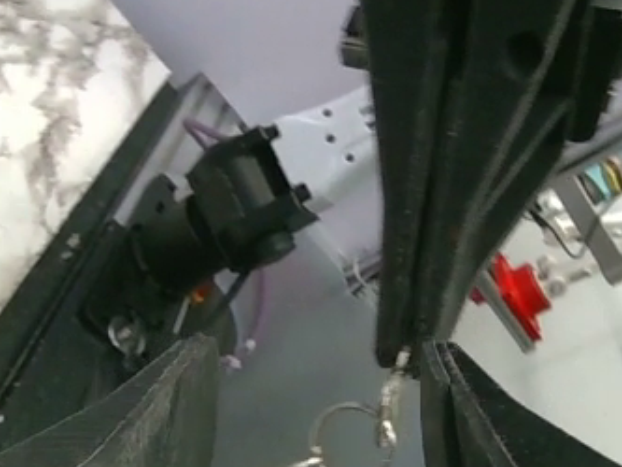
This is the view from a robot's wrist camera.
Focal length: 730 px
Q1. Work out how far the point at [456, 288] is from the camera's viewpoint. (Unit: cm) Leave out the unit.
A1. 17.1

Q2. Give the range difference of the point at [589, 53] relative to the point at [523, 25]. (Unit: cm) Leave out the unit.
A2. 3.2

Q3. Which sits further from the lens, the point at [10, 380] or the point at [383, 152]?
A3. point at [10, 380]

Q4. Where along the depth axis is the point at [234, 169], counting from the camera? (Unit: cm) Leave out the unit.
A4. 49.6

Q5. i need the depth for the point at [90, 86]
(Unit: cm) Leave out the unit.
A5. 63.7

